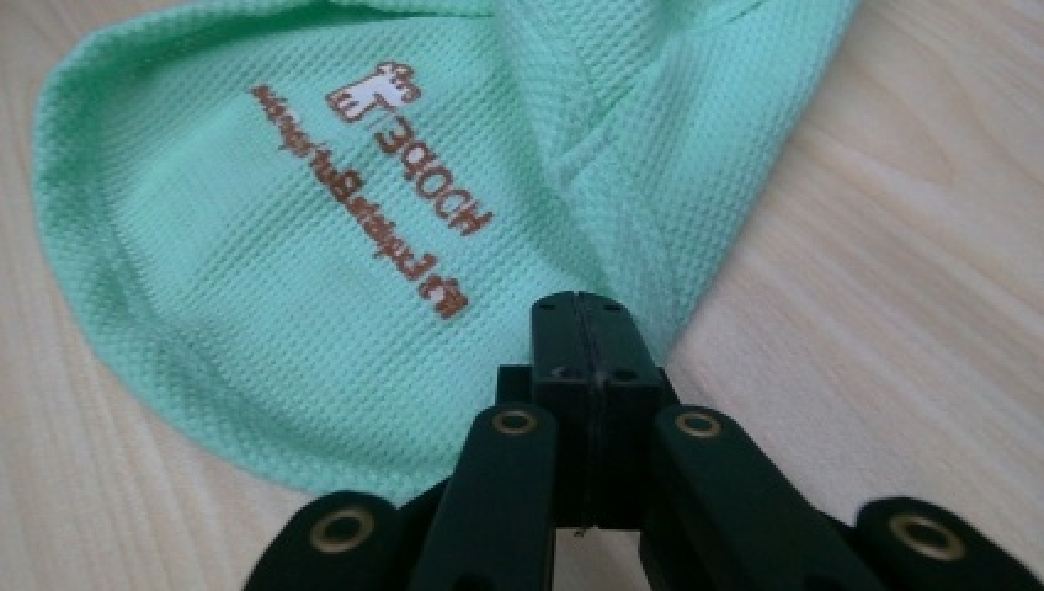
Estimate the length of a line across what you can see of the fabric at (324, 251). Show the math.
Actual size ≈ 14.4 cm
Edges: (48, 251), (725, 251)
Apparent size = 725 − 48 = 677 px
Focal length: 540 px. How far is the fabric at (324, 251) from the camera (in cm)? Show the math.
Depth = focal length × actual size ÷ apparent size = 540 × 14.4 ÷ 677 = 11.5 cm
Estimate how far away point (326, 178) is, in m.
0.117
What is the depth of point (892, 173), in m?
0.124
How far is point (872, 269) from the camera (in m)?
0.116
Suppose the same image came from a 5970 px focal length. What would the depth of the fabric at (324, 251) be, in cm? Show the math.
Depth = focal length × actual size ÷ apparent size = 5970 × 14.4 ÷ 677 = 127.0 cm
